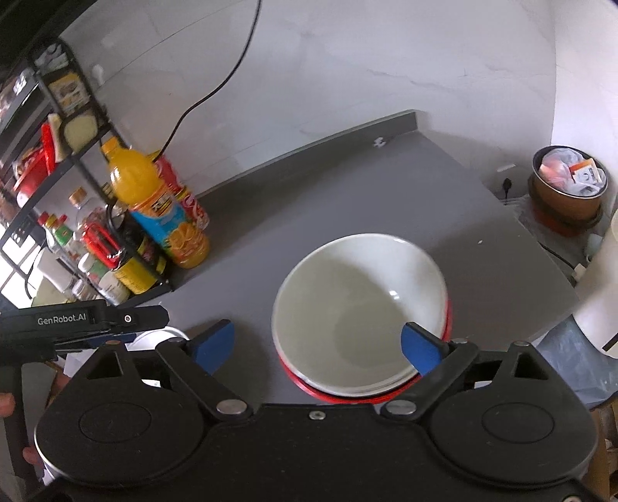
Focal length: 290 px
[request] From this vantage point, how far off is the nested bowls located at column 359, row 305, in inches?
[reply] roughly 12.5 inches
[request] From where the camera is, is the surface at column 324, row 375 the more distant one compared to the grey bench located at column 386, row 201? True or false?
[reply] false
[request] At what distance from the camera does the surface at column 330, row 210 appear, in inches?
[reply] roughly 20.1 inches
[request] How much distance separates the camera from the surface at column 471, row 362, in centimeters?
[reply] roughly 7.2 centimeters
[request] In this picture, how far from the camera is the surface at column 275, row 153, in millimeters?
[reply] roughly 602 millimeters
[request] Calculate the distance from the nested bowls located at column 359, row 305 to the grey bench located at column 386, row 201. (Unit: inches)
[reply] roughly 9.1 inches
